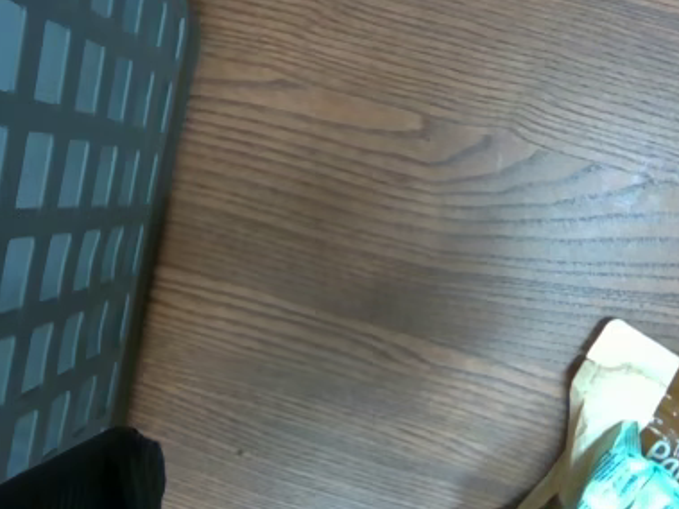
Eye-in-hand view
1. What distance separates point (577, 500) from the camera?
27.1 cm
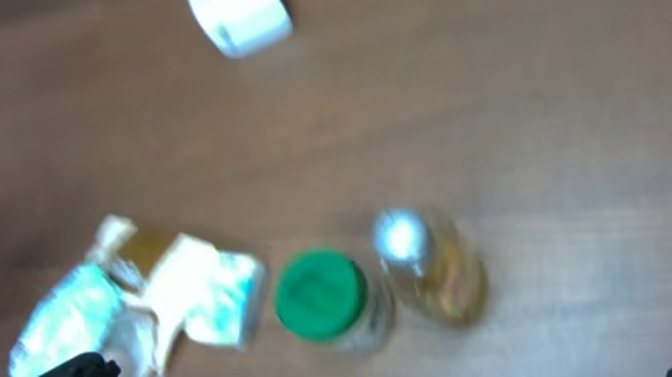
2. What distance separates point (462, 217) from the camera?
45.5 cm
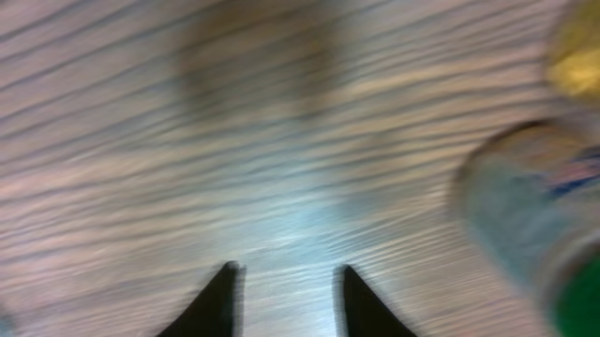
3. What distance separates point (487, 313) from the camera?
20.4 cm
